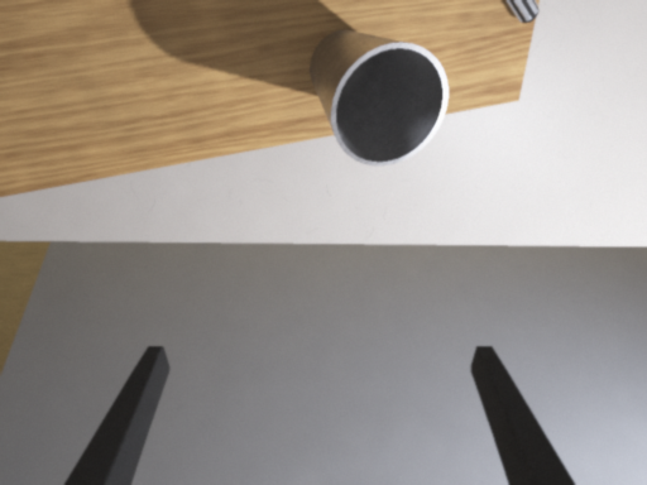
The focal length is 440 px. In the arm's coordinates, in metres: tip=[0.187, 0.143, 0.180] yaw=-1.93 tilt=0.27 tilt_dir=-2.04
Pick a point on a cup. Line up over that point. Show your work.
Cup: pixel (378, 95)
Where the gripper would land: (235, 105)
Gap right in the picture ≈ 0.111 m
Gap up in the picture ≈ 0.008 m
Picture right, in the arm's axes = (cos(yaw), sin(yaw)) = (cos(-1.93), sin(-1.93)) = (-0.352, -0.936)
Picture up, in the arm's axes = (-sin(yaw), cos(yaw)) = (0.936, -0.352)
Move = gap right × picture right + gap up × picture up = 0.111 × (-0.352, -0.936) + 0.008 × (0.936, -0.352) = (-0.032, -0.107) m
New position = tip + move = (0.187, 0.143) + (-0.032, -0.107) = (0.155, 0.036) m
Length of the move = √((-0.032)² + (-0.107)²) = 0.112 m
Already lined up (within 0.02 m)? 0.112 ≥ 0.02, so no
